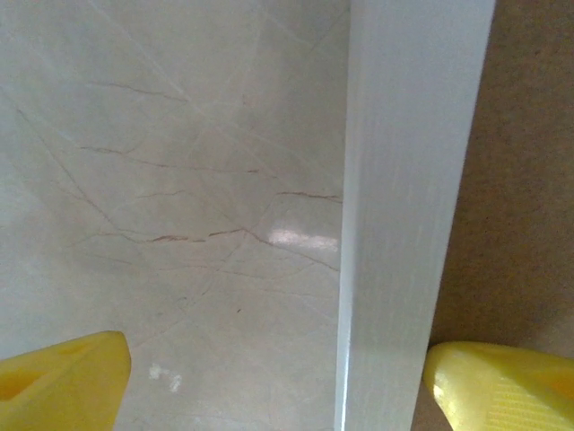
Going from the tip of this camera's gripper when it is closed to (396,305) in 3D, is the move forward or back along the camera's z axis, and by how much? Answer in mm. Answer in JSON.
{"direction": "back", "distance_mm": 17}

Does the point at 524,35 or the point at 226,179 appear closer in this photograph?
the point at 524,35

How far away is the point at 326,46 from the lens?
7.0cm

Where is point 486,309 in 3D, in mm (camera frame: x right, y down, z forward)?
(56, 25, 95)

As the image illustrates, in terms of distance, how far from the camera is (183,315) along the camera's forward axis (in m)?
0.110

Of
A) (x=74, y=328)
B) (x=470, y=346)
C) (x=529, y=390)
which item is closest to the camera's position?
(x=529, y=390)

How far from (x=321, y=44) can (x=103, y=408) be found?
0.094 metres

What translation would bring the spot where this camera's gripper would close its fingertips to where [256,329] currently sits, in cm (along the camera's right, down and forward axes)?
(-0.9, 0.0, 1.7)

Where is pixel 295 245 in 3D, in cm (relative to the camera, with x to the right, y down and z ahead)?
(0.4, 0.8, 9.3)

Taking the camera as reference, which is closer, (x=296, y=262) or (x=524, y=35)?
(x=524, y=35)

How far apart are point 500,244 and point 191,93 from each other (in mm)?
82

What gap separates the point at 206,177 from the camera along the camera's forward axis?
87mm

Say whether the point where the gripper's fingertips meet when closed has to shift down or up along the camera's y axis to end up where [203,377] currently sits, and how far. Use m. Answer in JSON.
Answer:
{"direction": "down", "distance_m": 0.021}

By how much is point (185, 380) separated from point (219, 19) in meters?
0.115

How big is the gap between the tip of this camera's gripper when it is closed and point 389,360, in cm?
2.7

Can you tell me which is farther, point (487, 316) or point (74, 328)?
point (74, 328)

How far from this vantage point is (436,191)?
6.3 cm

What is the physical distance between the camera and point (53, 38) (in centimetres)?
7.5

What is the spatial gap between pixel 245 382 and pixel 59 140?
9.4 centimetres

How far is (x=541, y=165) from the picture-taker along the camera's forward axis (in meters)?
0.077

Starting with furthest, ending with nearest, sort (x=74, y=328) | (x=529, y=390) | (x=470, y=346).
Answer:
(x=74, y=328) → (x=470, y=346) → (x=529, y=390)

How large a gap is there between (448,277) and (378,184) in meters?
0.045

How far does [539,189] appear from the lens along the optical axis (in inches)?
3.12

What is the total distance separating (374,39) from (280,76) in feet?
0.084

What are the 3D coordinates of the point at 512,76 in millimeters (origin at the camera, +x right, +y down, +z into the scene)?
(46, -28, 69)

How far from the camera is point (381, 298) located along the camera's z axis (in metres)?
0.075

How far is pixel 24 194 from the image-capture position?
9.5cm
